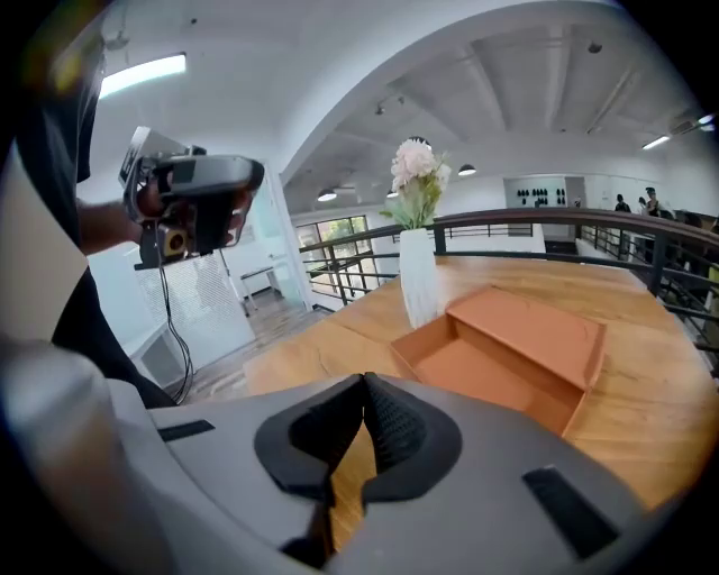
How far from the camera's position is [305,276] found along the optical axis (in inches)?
106.31

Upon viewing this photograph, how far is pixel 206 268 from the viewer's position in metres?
1.78

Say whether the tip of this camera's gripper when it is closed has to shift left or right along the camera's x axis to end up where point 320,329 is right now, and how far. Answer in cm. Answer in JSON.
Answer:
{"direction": "left", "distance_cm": 11.7}

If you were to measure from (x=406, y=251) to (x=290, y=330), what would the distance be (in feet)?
8.00

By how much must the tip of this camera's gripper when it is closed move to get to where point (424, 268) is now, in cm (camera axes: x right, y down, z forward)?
(12.3, -9.1, 20.4)

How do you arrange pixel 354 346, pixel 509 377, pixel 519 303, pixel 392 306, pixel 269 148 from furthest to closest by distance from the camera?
1. pixel 269 148
2. pixel 392 306
3. pixel 354 346
4. pixel 519 303
5. pixel 509 377

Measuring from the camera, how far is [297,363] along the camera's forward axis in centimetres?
36.4

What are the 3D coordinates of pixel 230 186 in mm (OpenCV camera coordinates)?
(-100, -78, 99)

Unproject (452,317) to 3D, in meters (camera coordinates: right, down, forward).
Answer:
(0.171, 0.054, 0.303)

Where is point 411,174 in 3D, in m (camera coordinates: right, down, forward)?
(0.079, -0.185, 0.239)

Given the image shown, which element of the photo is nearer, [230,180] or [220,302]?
[230,180]

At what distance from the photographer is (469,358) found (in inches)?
10.37

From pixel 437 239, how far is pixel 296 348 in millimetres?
993

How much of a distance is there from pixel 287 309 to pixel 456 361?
337.8 cm

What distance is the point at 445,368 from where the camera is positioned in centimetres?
26.0

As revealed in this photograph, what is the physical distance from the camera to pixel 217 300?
6.306ft

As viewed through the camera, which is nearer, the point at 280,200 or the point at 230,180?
the point at 230,180

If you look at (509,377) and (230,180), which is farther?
(509,377)

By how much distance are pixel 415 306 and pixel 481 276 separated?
17.45 inches

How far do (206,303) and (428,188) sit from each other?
274.5cm

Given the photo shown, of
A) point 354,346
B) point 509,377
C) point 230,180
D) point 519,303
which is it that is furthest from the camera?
point 354,346

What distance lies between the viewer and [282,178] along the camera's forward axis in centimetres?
230.2

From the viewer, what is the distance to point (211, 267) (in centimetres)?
183.2

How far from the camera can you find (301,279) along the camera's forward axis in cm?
265.8

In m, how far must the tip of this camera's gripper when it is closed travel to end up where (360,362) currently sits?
0.24

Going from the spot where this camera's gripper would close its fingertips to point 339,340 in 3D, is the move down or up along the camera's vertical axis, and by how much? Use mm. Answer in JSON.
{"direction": "down", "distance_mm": 76}

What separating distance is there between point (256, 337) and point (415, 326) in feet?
8.99
